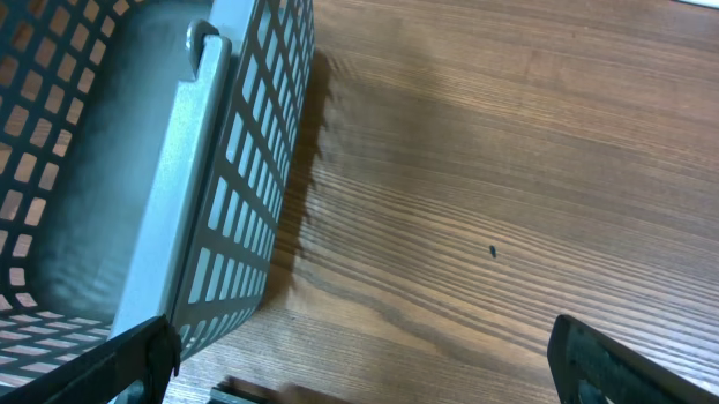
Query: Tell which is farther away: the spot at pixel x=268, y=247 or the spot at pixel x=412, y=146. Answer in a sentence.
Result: Comparing the spot at pixel x=412, y=146 and the spot at pixel x=268, y=247, the more distant object is the spot at pixel x=412, y=146.
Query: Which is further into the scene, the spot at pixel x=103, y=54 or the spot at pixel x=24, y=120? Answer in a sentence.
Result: Of the spot at pixel x=103, y=54 and the spot at pixel x=24, y=120, the more distant from the viewpoint is the spot at pixel x=103, y=54.
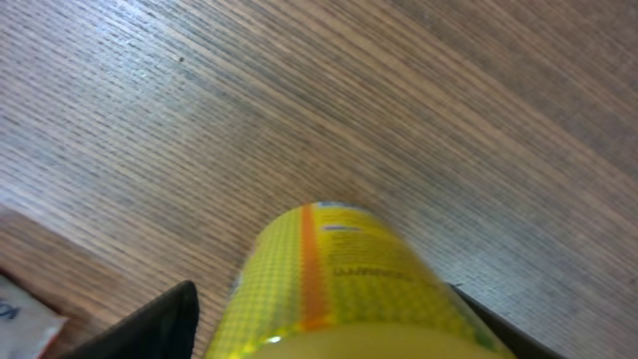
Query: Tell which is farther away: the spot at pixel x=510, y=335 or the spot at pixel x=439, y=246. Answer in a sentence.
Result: Comparing the spot at pixel x=439, y=246 and the spot at pixel x=510, y=335, the more distant object is the spot at pixel x=439, y=246.
